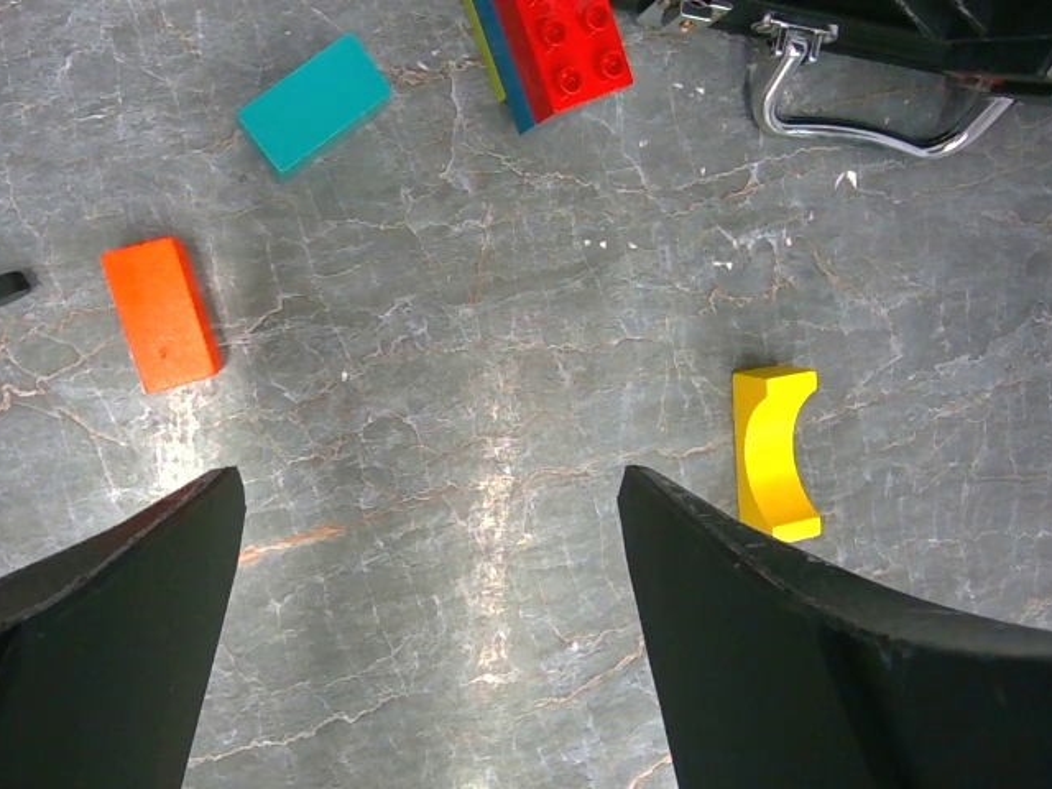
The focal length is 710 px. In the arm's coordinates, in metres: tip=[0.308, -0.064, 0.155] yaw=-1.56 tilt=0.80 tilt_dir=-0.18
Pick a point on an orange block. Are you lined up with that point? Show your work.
Orange block: pixel (150, 275)
Going straight down, the gripper lands at: (367, 407)
Offset right in the picture ≈ -0.076 m
Offset up in the picture ≈ 0.052 m
Picture right, in the arm's axes = (cos(yaw), sin(yaw)) = (cos(-1.56), sin(-1.56)) = (0.011, -1.000)
Picture up, in the arm's axes = (-sin(yaw), cos(yaw)) = (1.000, 0.011)
Move = offset right × picture right + offset up × picture up = -0.076 × (0.011, -1.000) + 0.052 × (1.000, 0.011) = (0.051, 0.077) m
Goal = tip + move = (0.308, -0.064) + (0.051, 0.077) = (0.359, 0.013) m
Length of the move = √(0.051² + 0.077²) = 0.092 m
Lined up (within 0.02 m)? 0.092 ≥ 0.02, so no
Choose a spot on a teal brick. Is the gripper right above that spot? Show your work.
Teal brick: pixel (324, 99)
Going straight down, the gripper lands at: (367, 407)
Offset right in the picture ≈ -0.017 m
Offset up in the picture ≈ 0.112 m
Picture right, in the arm's axes = (cos(yaw), sin(yaw)) = (cos(-1.56), sin(-1.56)) = (0.011, -1.000)
Picture up, in the arm's axes = (-sin(yaw), cos(yaw)) = (1.000, 0.011)
Move = offset right × picture right + offset up × picture up = -0.017 × (0.011, -1.000) + 0.112 × (1.000, 0.011) = (0.112, 0.018) m
Goal = tip + move = (0.308, -0.064) + (0.112, 0.018) = (0.420, -0.046) m
Length of the move = √(0.112² + 0.018²) = 0.113 m
Lined up (within 0.02 m)? 0.113 ≥ 0.02, so no
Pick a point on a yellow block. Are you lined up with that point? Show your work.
Yellow block: pixel (775, 390)
Going straight down, the gripper lands at: (367, 407)
Offset right in the picture ≈ 0.172 m
Offset up in the picture ≈ 0.006 m
Picture right, in the arm's axes = (cos(yaw), sin(yaw)) = (cos(-1.56), sin(-1.56)) = (0.011, -1.000)
Picture up, in the arm's axes = (-sin(yaw), cos(yaw)) = (1.000, 0.011)
Move = offset right × picture right + offset up × picture up = 0.172 × (0.011, -1.000) + 0.006 × (1.000, 0.011) = (0.008, -0.172) m
Goal = tip + move = (0.308, -0.064) + (0.008, -0.172) = (0.316, -0.236) m
Length of the move = √(0.008² + (-0.172)²) = 0.172 m
Lined up (within 0.02 m)? 0.172 ≥ 0.02, so no
